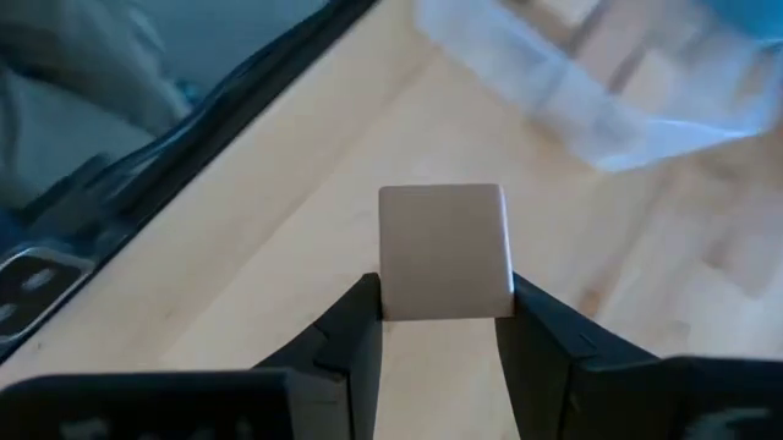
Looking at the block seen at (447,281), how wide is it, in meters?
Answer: 0.028m
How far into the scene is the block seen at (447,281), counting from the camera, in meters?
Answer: 0.086m
